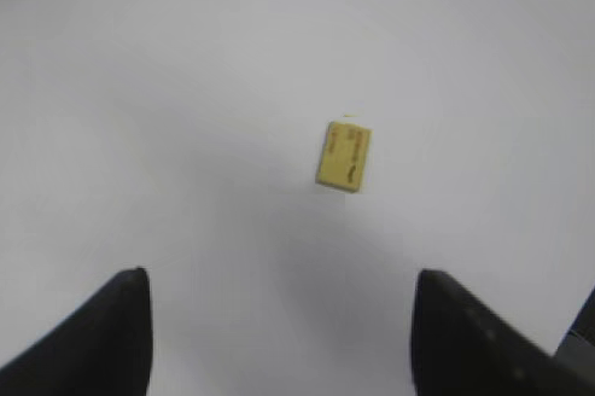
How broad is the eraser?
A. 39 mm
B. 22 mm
B
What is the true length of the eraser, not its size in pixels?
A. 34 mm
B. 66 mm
A
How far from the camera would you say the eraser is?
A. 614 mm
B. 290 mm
B
